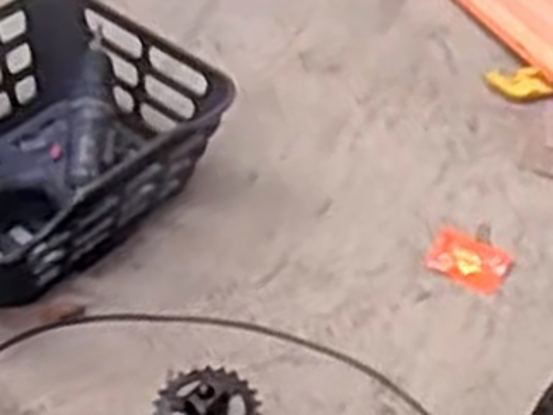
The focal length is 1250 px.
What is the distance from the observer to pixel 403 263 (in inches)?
45.98

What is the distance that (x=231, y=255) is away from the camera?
45.86 inches

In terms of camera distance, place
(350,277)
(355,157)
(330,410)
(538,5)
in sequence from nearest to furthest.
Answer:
(330,410)
(350,277)
(355,157)
(538,5)

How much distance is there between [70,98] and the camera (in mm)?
1242

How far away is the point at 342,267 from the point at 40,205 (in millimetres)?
286

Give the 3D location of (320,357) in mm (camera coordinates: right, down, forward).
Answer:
(38, 131, 1087)

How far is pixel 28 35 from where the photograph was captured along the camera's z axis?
1.264m

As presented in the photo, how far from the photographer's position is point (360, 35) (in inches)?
56.10

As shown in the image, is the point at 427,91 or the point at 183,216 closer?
the point at 183,216

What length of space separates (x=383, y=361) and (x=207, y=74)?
0.334m

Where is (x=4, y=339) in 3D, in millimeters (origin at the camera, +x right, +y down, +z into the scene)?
(-238, 115, 1086)

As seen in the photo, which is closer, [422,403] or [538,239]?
[422,403]

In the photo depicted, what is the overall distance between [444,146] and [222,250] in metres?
0.279

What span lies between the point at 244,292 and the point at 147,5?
0.462 meters

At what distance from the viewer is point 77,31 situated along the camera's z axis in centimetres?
126.7

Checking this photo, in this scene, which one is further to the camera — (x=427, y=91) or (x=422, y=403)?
(x=427, y=91)

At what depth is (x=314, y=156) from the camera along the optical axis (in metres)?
1.272

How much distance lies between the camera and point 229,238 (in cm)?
118.1

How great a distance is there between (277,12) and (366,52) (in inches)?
4.74

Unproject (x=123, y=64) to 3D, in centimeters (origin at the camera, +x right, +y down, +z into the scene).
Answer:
(-15.0, -14.0, 123.5)

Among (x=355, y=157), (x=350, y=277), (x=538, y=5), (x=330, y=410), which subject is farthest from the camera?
(x=538, y=5)

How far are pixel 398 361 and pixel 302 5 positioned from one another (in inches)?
20.69

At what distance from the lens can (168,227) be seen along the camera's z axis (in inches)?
46.78
